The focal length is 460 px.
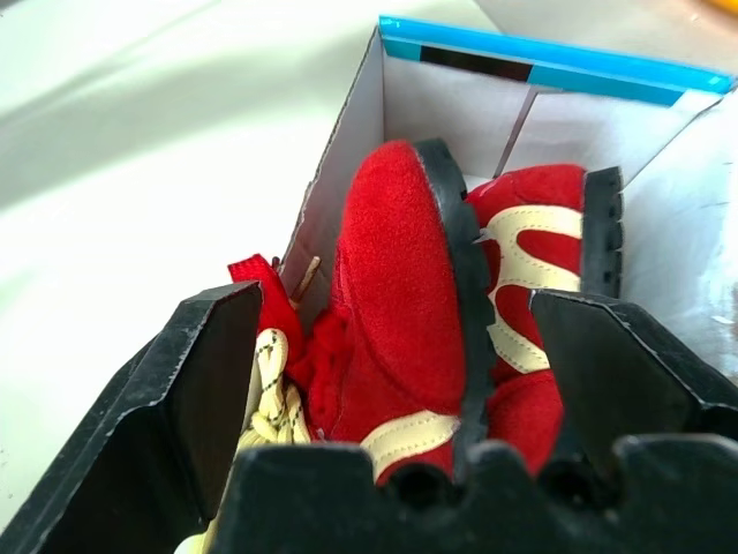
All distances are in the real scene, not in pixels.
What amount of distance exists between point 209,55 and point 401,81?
14.3cm

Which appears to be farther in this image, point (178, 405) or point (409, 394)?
point (409, 394)

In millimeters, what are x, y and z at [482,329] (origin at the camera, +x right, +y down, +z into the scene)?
(36, 17, 141)

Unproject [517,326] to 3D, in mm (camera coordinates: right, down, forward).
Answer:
(51, 17, 153)

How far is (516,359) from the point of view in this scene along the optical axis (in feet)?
0.489

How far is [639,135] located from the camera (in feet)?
0.589

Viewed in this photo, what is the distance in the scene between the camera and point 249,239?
22.5 centimetres

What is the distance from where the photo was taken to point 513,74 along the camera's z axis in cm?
17.3

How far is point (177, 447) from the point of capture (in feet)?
0.196

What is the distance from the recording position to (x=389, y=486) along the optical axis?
5.2cm

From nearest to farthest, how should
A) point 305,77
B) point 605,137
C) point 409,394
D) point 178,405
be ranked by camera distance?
1. point 178,405
2. point 409,394
3. point 605,137
4. point 305,77

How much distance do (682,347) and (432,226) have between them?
0.263 feet

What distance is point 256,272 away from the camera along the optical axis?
4.91 inches

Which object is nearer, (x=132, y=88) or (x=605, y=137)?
(x=605, y=137)

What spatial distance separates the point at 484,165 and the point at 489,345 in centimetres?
11.1

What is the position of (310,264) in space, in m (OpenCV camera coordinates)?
(-0.017, -0.003, 0.146)

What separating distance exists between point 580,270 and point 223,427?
0.125 meters

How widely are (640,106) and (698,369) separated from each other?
14.3 cm

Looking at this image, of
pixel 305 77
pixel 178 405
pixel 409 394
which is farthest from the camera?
pixel 305 77

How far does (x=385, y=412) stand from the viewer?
136mm

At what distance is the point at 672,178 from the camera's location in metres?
0.169

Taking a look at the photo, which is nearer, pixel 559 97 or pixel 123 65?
pixel 559 97
